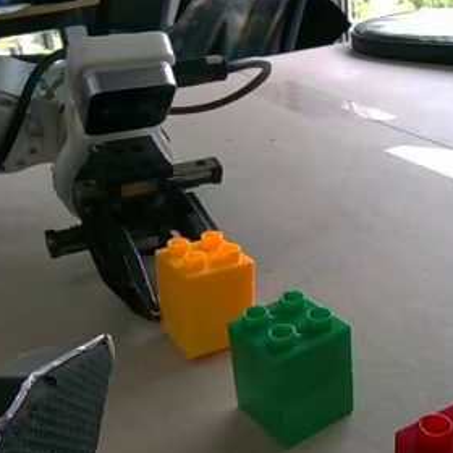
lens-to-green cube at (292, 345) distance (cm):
20.8
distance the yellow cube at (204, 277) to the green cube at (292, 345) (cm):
5.9
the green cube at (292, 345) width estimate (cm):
4.1
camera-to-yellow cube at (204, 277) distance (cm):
25.2
